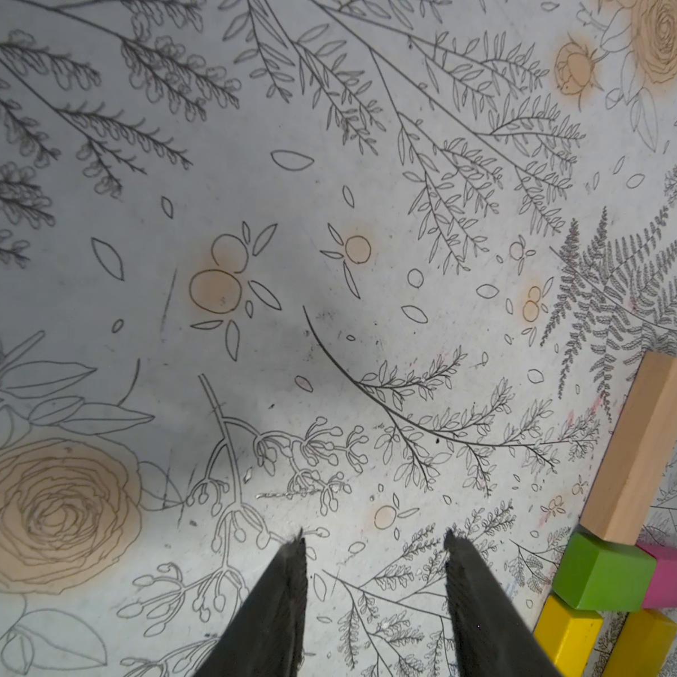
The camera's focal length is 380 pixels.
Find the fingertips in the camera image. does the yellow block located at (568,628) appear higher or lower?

Lower

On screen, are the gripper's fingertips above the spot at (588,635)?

Yes

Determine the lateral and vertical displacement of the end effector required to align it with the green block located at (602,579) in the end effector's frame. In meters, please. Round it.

0.11 m right, then 0.09 m down

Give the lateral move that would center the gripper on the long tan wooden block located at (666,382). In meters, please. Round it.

0.14 m right

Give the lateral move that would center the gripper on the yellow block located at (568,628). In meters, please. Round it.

0.10 m right

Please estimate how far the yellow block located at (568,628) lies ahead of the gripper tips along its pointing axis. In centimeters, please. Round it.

About 4 cm

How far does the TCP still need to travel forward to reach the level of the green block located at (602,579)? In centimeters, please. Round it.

About 5 cm

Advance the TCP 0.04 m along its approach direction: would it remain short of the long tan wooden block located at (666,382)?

Yes

